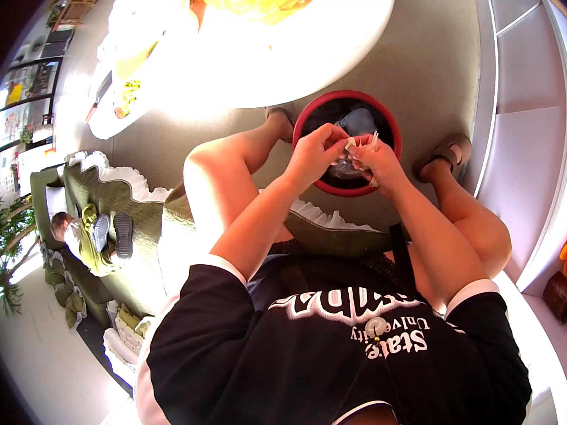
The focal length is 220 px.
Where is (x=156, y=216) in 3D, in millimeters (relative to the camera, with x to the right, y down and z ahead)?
(-476, 12, 711)

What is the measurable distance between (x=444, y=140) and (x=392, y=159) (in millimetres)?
470

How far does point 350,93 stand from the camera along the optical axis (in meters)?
0.377

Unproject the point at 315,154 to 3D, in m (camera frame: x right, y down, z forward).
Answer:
(0.049, -0.092, 0.333)

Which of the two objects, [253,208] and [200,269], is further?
[253,208]

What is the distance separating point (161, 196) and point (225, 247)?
0.647 metres

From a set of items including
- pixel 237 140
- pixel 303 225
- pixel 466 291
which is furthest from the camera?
pixel 303 225

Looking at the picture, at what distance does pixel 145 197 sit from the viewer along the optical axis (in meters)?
0.783

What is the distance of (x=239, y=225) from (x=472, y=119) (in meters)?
0.827

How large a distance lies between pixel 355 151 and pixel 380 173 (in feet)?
0.185

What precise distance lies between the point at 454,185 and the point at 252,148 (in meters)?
0.494

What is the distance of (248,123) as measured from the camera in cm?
81.1

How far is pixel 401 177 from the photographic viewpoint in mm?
306

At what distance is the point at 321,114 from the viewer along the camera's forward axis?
444 millimetres

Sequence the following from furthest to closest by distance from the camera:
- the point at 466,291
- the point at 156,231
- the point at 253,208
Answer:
the point at 156,231
the point at 253,208
the point at 466,291

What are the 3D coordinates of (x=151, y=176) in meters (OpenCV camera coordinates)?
(-0.790, -0.215, 1.112)

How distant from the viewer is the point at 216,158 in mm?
380

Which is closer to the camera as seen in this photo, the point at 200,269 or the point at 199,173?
the point at 200,269

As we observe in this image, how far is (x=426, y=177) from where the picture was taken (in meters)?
0.568

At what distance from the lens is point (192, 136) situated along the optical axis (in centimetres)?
91.4

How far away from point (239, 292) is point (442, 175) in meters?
0.565

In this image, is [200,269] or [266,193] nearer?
[200,269]

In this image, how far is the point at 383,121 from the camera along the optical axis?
1.313 feet
